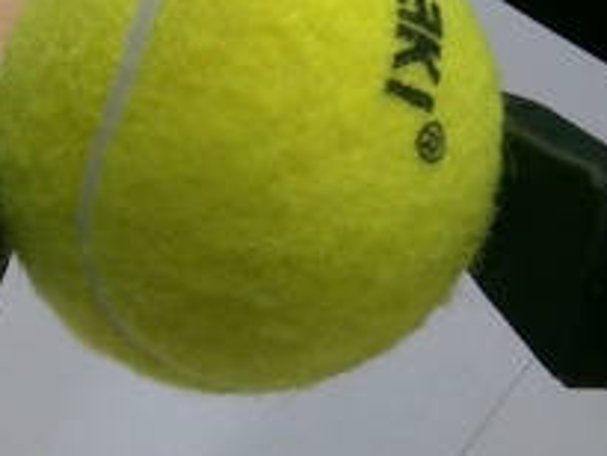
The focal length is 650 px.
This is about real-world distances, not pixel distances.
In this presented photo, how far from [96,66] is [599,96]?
0.509m

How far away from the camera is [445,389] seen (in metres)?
0.296

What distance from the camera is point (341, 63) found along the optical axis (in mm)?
69

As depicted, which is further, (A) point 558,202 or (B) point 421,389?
(B) point 421,389

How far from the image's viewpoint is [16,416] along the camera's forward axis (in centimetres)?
22.0

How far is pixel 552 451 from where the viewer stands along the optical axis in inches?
11.63

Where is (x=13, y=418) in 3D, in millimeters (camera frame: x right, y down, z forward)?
(-103, 69, 219)

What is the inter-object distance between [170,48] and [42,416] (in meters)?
0.196

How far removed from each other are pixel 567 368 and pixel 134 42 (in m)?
0.070

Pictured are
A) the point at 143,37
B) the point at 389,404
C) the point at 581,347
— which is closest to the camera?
the point at 143,37

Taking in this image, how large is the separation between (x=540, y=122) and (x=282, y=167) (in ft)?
0.161

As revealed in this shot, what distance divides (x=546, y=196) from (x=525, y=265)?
0.011 metres

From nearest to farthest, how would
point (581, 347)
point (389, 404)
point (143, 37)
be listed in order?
point (143, 37)
point (581, 347)
point (389, 404)

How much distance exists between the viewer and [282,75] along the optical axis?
2.65 inches

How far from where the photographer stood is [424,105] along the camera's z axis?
74mm

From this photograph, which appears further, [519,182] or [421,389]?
[421,389]

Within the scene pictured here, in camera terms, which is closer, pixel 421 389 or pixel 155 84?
pixel 155 84

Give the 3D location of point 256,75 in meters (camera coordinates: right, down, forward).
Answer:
(-0.005, -0.016, 0.067)

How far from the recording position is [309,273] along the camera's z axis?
7.2cm

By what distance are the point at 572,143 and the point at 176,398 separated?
0.191 meters

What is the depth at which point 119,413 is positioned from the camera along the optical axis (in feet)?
0.772

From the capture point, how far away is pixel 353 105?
0.070 meters

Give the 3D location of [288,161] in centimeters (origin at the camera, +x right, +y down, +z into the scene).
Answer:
(-0.2, -0.7, 6.8)
